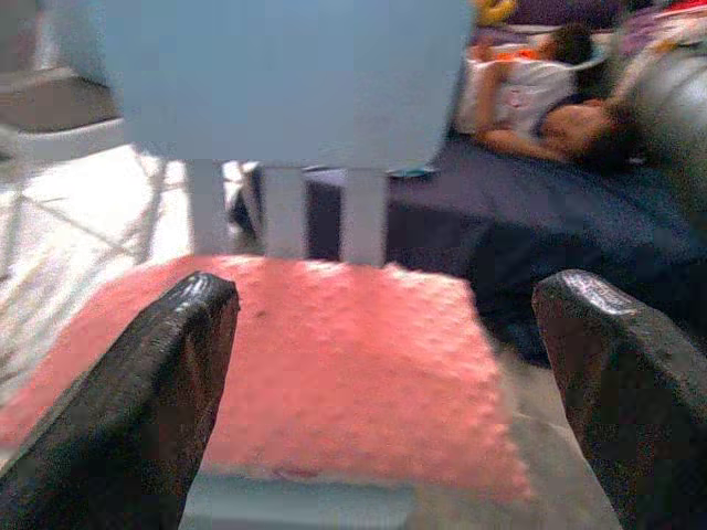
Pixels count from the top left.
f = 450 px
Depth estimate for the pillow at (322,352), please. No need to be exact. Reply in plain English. Approximately 390 mm.
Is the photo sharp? No, it's blurry and grainy.
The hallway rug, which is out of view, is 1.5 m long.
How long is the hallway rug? 1.5 m
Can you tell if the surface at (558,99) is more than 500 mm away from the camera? yes
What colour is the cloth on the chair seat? The cloth on the seat is pinkish red.
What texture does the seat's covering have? Bumpy, with small raised tufts.
